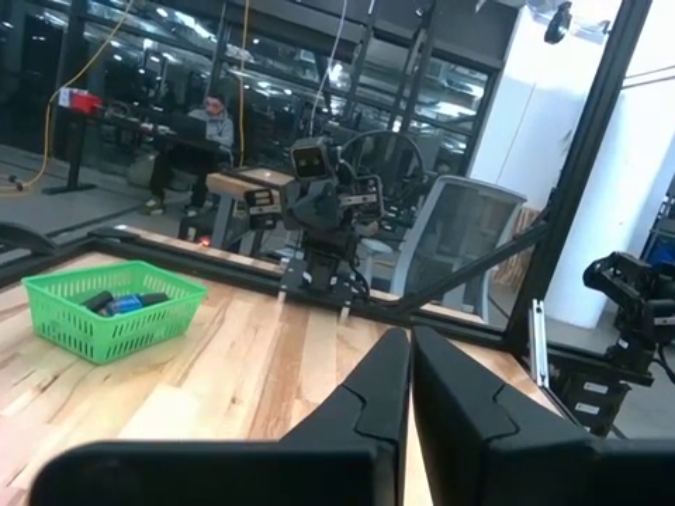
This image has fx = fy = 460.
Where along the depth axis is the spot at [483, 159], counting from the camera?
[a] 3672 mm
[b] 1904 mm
a

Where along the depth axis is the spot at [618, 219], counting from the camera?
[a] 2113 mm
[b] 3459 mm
b

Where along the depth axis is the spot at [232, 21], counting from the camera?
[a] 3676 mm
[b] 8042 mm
a

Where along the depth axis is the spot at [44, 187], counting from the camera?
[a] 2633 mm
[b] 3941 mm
b

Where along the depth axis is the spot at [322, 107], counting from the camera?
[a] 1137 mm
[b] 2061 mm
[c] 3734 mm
c

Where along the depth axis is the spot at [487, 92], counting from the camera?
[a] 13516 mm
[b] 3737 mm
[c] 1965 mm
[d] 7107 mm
b

